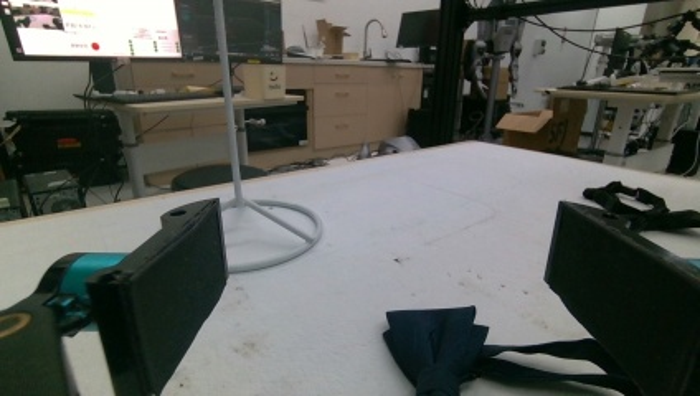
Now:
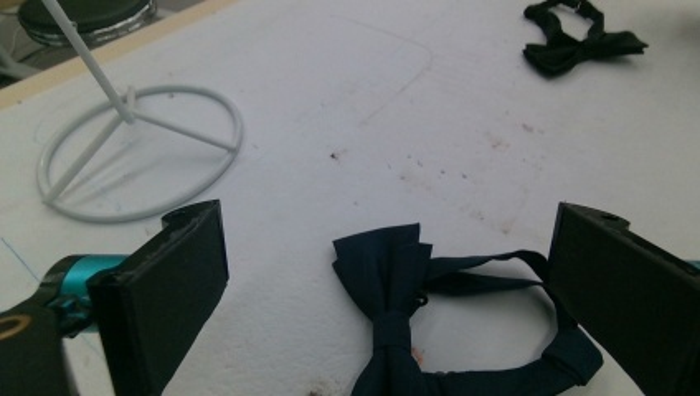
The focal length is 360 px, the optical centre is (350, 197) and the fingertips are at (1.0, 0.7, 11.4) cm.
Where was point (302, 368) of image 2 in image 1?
out of view
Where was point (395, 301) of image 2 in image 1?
[444, 361]
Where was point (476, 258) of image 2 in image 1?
[533, 346]
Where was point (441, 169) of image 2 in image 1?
[501, 284]
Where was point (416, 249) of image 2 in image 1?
[470, 326]
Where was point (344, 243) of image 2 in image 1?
[397, 314]
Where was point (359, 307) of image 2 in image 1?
[404, 374]
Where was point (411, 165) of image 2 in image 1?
[471, 277]
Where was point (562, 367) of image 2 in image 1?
out of view
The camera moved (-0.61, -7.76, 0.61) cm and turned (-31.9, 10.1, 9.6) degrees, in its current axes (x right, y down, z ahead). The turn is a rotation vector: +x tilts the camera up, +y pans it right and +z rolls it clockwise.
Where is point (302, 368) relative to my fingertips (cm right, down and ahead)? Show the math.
Match in image 1: out of view, so can't triangulate
Depth by eye ≈ 16.7 cm
Right of the camera = (x − centre x) × depth ÷ focal length = (302 − 350) × 16.7 ÷ 360 = -2.2 cm
Down from the camera = (y − centre y) × depth ÷ focal length = (368 − 197) × 16.7 ÷ 360 = 7.9 cm
From the fingertips = (right, down, depth) − fingertips = (-2.2, 7.9, 16.7) − (1.0, 0.7, 11.4) = (-3.2, 7.2, 5.3) cm
Between the fingers? no
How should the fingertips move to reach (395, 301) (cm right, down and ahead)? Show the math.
Match in image 1: (444, 361)
Lens distortion: small
With the camera's turn undone = (444, 361) rotated by (31.9, -10.1, -9.6) degrees = (380, 138)
Parallax in y = 138 − 301 = -163 px
Pixels from centre = 138 − 197 = -59 px
Depth = (focal length × move down − pixels from centre × move ahead) ÷ parallax = (360 × (-7.76) − (-59) × 0.61) ÷ (-163) = (-2793.6 − (-35.99)) ÷ (-163) = -2757.61 ÷ (-163) = 16.9 cm
Right of the camera = (x − centre x) × depth ÷ focal length = (395 − 350) × 16.9 ÷ 360 = 2.1 cm
Down from the camera = (y − centre y) × depth ÷ focal length = (301 − 197) × 16.9 ÷ 360 = 4.9 cm
From the fingertips = (right, down, depth) − fingertips = (2.1, 4.9, 16.9) − (1.0, 0.7, 11.4) = (1.1, 4.2, 5.5) cm
Between the fingers? no
